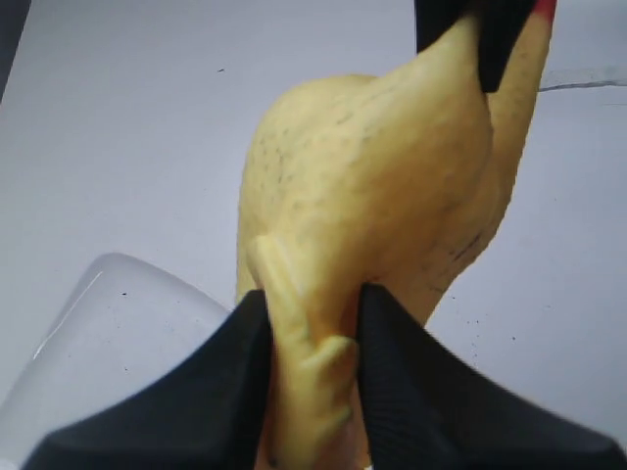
The distance separating the surface at (512, 36) and the surface at (246, 325) is roughly 8.5 centimeters.
The surface at (57, 394) lies at roughly 45.0 centimeters from the camera.
The distance of the surface at (67, 96) from the surface at (471, 152) is about 57.7 centimeters.
In this image, the depth of the surface at (246, 325) is roughly 9.4 centimeters.
The camera's distance to the surface at (67, 96) comes out to 57.1 centimeters.
Measured point to point, the surface at (320, 187) and the surface at (283, 348) are 3.5 centimeters apart.
Along the camera's viewing axis, the surface at (471, 152) is 10.9 centimeters out.
From the viewpoint of this photo, the surface at (512, 36) is 10.8 centimeters away.
